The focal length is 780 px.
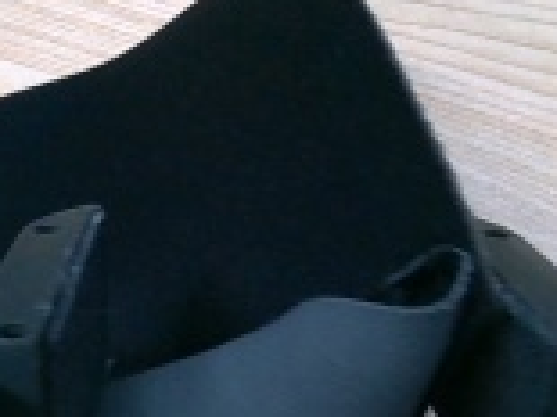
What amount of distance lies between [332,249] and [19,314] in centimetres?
7.2

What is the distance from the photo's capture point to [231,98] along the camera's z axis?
16.9 cm

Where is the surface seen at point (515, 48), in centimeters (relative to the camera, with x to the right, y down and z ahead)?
(5.1, -3.4, 17.7)

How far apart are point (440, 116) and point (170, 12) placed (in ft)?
0.263

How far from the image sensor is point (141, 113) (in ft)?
0.594

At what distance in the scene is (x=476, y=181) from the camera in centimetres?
15.9

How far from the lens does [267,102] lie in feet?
0.535

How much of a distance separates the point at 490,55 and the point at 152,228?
82 millimetres

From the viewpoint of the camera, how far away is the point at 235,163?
0.537ft

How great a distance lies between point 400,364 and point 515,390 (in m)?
0.014

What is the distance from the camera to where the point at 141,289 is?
16.0 centimetres

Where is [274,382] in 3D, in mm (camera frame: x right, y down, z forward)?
(-1, 17, 76)

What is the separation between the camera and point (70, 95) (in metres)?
0.193

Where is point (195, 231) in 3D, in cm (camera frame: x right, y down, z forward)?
(-1.8, 0.5, 16.3)

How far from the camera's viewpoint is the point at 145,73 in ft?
0.608

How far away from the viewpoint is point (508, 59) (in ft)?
0.576

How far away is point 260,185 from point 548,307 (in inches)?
3.27
